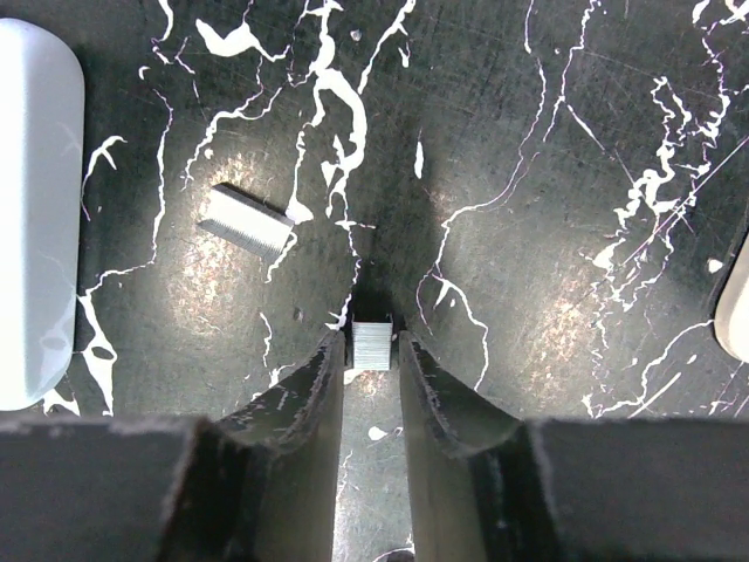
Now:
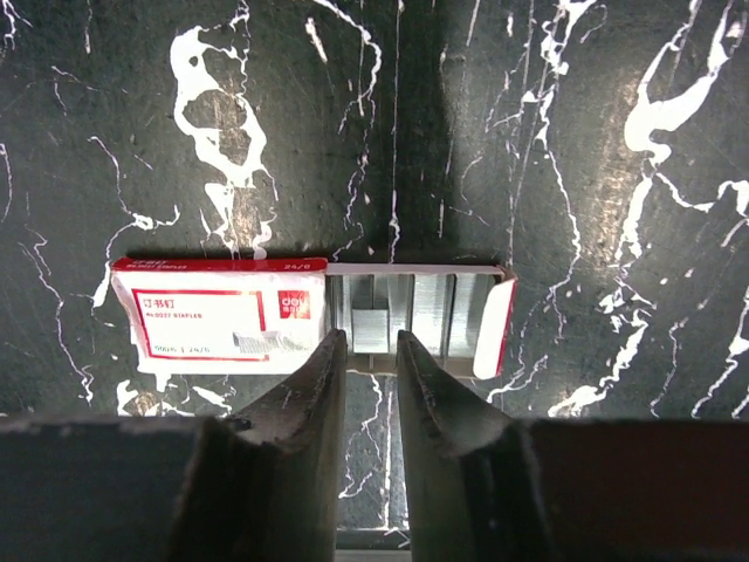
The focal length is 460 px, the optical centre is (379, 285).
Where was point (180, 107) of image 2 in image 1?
hidden
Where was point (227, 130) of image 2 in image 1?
hidden
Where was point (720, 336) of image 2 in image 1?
out of view
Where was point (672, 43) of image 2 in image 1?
out of view
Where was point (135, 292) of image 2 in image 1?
out of view
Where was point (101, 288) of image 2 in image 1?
out of view
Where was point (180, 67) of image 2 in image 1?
hidden
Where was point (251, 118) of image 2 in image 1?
hidden
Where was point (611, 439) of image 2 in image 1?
on the gripper
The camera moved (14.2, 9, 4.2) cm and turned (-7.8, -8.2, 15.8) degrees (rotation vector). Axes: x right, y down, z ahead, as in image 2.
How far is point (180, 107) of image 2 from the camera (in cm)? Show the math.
Same point in image 1: hidden, so can't triangulate
Estimated depth ≈ 13.1 cm
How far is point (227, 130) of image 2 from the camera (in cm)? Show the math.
Same point in image 1: hidden, so can't triangulate
Estimated depth ≈ 13.4 cm
